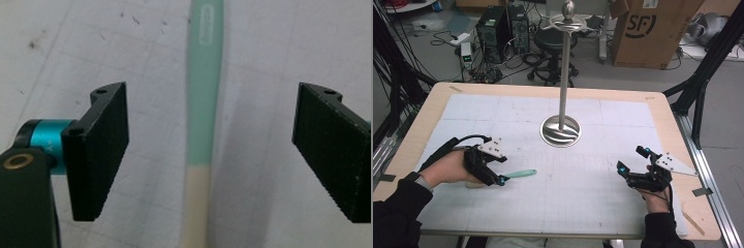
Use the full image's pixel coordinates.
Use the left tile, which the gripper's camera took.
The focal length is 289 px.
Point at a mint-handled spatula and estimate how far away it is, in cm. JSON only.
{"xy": [203, 94], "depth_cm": 15.1}
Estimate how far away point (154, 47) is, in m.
0.16
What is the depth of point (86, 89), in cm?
15.4
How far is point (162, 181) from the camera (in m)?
0.14
